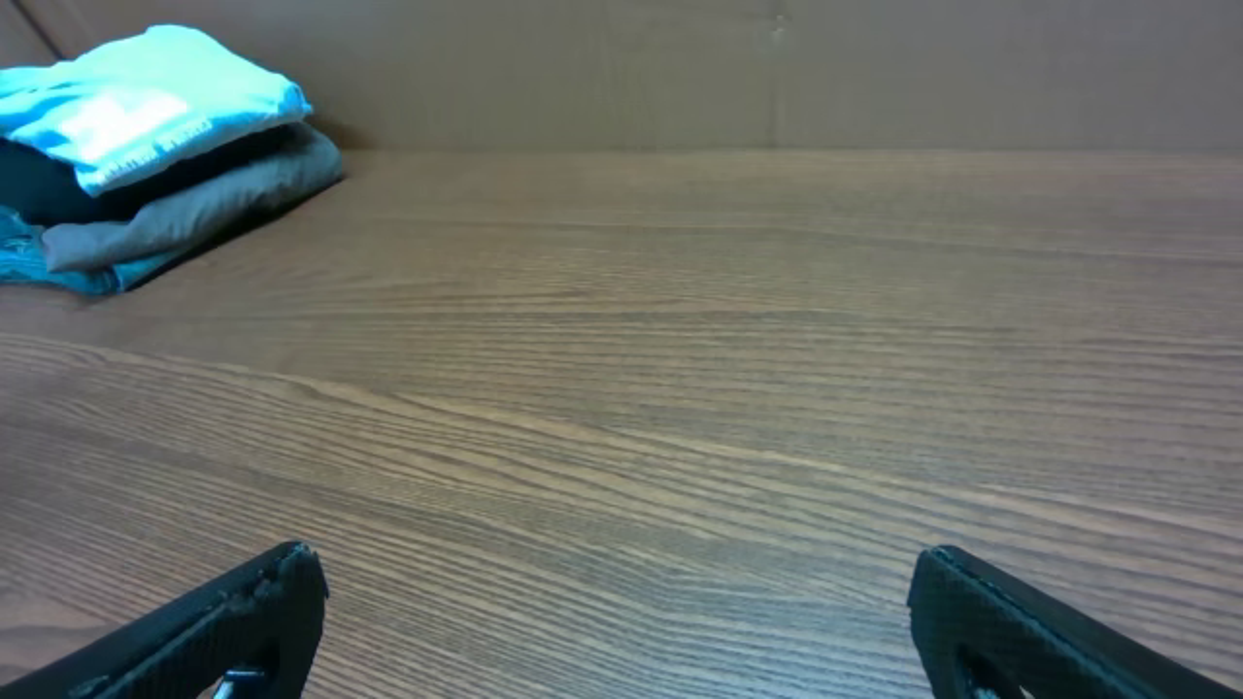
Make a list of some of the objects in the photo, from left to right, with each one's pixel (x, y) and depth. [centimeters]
- black folded cloth: [41, 189]; 51.2 cm
- black folded cloth: [100, 257]; 51.2 cm
- light blue plastic bag: [125, 111]; 52.3 cm
- gray folded cloth: [307, 164]; 63.7 cm

